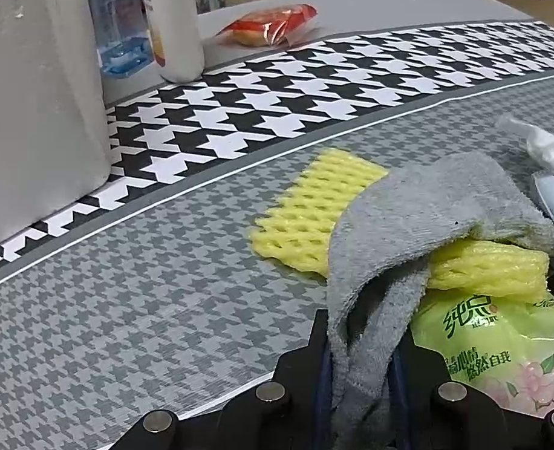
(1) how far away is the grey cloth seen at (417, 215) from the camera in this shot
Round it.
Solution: Close to 11 centimeters.
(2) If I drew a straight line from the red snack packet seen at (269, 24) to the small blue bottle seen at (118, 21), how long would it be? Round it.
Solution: That's roughly 13 centimeters.
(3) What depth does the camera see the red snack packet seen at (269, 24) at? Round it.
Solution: Around 29 centimeters.
